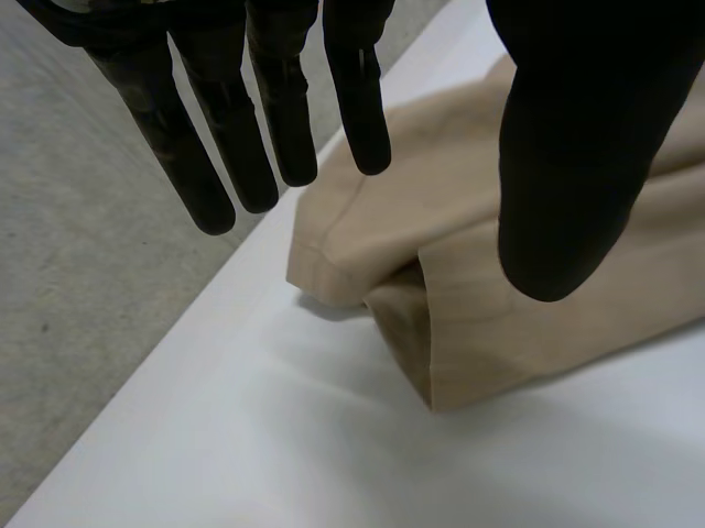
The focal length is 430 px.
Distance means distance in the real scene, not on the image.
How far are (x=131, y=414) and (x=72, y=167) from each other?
266mm

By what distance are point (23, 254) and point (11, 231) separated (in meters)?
0.025

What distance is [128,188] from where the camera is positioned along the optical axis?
1.612 feet

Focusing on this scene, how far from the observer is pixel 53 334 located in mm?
447

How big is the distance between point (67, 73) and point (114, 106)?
0.050 meters

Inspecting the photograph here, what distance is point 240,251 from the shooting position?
1.820 ft

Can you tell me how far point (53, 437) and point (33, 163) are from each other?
284mm

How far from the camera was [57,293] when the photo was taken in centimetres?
44.9

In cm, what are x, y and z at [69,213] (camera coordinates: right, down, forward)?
(-30.2, -5.7, 45.6)

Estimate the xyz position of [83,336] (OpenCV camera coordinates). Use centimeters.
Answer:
(-29.2, 7.4, 46.4)

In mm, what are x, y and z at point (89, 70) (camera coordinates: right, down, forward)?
(-287, -215, 466)

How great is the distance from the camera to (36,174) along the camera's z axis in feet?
1.436

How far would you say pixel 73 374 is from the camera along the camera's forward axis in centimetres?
45.8

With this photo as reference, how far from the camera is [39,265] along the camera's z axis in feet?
1.441

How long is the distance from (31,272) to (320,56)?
480mm

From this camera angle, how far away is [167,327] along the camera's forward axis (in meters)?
0.516

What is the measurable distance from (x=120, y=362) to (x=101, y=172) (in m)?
0.214

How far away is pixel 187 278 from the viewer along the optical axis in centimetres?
53.4
